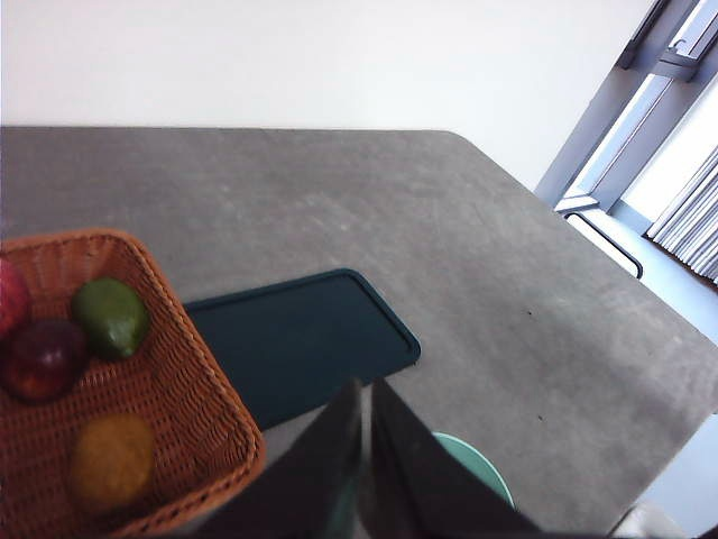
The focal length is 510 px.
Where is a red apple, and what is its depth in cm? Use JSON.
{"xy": [43, 358], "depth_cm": 37.6}
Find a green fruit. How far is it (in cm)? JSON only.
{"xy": [113, 317], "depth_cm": 42.9}
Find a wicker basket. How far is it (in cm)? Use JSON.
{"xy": [173, 384], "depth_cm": 43.8}
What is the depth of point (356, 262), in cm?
71.9
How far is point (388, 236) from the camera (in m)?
0.802
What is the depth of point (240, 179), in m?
0.770
